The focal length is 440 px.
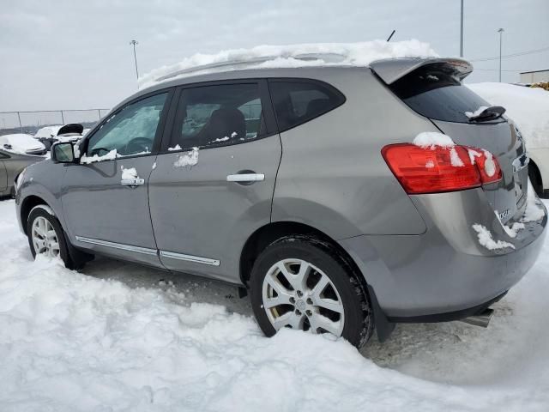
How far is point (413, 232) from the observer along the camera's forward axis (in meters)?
2.15

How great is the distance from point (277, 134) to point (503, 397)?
179 centimetres

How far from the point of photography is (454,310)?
7.22 feet

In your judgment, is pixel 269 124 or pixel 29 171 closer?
pixel 269 124

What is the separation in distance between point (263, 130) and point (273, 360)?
135 cm

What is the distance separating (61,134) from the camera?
19.5 metres

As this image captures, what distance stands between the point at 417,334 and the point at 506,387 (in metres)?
0.73

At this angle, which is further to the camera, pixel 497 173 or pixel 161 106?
pixel 161 106

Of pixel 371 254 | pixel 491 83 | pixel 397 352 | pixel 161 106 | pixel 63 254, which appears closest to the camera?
pixel 371 254

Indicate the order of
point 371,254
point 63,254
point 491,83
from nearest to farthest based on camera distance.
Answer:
point 371,254
point 63,254
point 491,83

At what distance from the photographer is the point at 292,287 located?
2617 millimetres

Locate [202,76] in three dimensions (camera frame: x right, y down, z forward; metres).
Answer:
(-0.51, -0.93, 3.16)

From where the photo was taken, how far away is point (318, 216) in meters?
2.40

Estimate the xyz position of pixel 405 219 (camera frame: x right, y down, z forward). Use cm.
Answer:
(64, 7, 216)

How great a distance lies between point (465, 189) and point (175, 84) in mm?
2200

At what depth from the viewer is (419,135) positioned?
7.15 feet

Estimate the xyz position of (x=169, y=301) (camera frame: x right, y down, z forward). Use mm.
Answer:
(-844, 768, 3537)

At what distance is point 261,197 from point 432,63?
1241 mm

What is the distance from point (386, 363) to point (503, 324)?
934 millimetres

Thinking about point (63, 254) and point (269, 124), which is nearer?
point (269, 124)

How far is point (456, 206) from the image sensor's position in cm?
210

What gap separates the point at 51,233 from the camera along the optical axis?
171 inches

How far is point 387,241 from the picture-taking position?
222 centimetres
